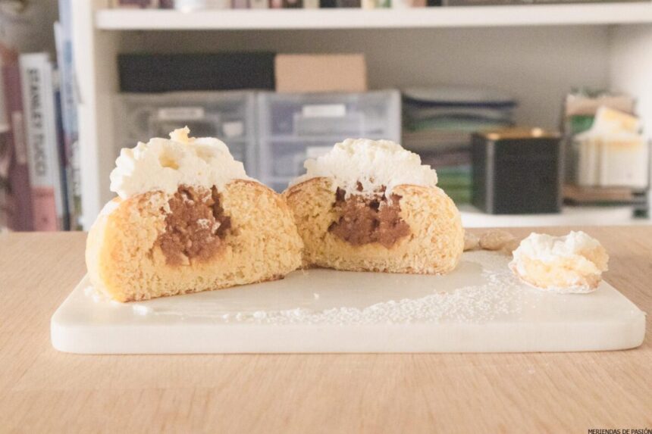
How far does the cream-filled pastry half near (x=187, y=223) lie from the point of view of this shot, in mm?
About 605 millimetres from the camera.

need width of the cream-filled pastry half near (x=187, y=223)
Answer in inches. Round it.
Around 3 inches across.

